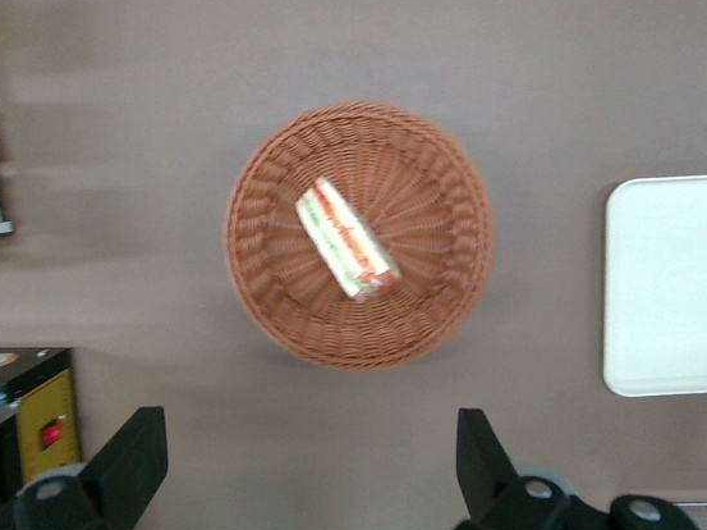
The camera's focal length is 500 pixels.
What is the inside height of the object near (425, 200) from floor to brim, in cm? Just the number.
5

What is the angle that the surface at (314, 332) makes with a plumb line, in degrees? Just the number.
40

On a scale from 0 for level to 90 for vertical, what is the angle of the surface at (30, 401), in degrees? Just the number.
88

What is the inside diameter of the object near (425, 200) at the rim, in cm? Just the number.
28

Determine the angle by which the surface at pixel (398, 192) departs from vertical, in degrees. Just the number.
89

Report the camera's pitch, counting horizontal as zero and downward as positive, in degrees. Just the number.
81

